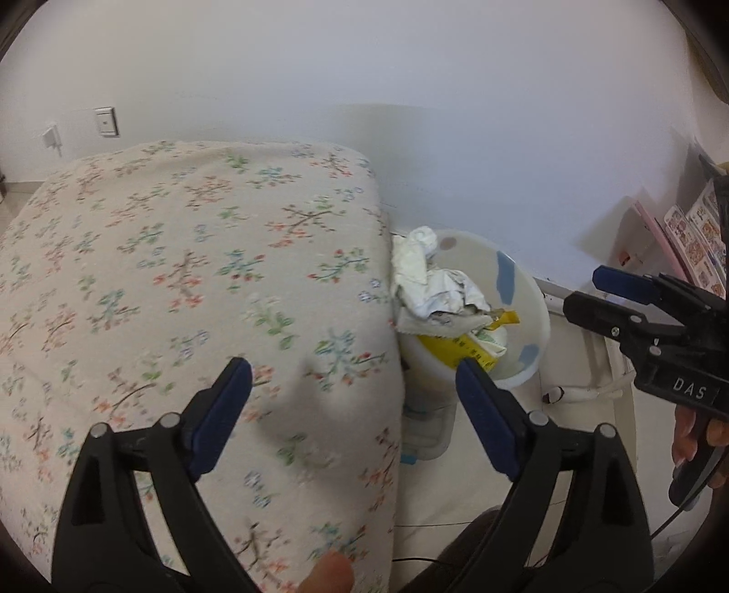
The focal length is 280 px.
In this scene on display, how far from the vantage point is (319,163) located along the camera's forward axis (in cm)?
31.3

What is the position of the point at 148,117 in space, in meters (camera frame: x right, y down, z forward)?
(-0.467, -0.387, 0.422)

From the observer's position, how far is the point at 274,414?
6.16 inches

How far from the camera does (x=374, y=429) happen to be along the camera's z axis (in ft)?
0.532

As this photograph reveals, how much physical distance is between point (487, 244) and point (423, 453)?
11.27 inches

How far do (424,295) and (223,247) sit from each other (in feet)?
0.559

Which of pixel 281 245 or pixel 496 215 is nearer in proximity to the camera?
pixel 281 245

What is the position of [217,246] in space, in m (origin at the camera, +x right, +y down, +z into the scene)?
(-0.117, -0.035, 0.222)

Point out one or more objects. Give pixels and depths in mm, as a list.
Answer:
- floral cover (182, 274): 201 mm

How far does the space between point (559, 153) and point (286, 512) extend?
0.621 m

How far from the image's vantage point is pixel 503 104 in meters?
0.341

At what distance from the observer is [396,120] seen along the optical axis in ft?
1.357

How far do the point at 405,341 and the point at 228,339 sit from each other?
137mm

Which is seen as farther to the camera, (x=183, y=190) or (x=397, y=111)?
(x=397, y=111)

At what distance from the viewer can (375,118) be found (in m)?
0.416

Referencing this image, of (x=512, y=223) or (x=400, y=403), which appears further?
(x=512, y=223)

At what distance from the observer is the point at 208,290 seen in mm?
197

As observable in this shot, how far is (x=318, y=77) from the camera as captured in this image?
1.207 ft
